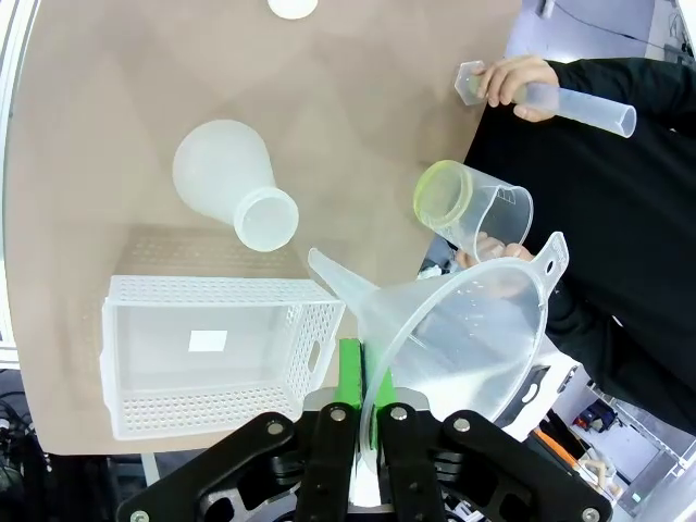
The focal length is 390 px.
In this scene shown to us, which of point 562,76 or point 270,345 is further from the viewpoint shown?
point 270,345

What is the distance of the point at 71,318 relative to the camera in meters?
0.377

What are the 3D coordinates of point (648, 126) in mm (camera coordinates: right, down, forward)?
(401, -187, 395)

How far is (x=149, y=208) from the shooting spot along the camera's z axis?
37.7 centimetres

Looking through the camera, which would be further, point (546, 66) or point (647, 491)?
point (647, 491)

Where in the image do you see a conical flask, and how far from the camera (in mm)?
(232, 182), 284 mm

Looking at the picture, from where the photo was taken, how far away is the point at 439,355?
0.170 metres

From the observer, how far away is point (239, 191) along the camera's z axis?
27.1 centimetres

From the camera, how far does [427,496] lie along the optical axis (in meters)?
0.072

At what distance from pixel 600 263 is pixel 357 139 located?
0.360 metres

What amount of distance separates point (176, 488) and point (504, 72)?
1.708ft

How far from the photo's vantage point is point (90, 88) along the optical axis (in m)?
0.289

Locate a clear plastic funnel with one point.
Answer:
[465,325]

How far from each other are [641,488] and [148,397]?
792.3 centimetres

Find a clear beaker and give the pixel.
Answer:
[472,207]

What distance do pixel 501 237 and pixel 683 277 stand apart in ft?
0.842

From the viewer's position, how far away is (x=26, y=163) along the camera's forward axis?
283 millimetres

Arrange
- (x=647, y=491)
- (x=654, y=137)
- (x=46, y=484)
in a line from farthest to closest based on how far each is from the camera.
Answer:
(x=647, y=491)
(x=46, y=484)
(x=654, y=137)

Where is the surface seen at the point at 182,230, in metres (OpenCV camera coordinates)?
(-0.188, -0.040, 0.409)

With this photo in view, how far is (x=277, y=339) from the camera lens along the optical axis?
1.823 feet

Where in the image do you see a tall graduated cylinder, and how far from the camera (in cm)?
(568, 102), 37.5 cm
